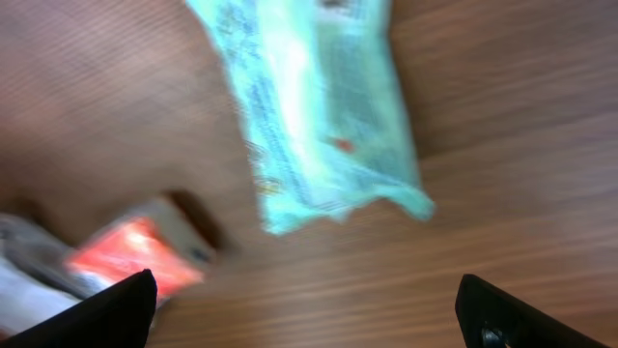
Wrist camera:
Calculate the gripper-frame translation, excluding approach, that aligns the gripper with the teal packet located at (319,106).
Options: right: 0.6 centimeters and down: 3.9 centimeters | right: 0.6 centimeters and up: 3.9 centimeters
right: 0.6 centimeters and up: 3.9 centimeters
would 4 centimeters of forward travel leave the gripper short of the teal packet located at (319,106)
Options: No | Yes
Yes
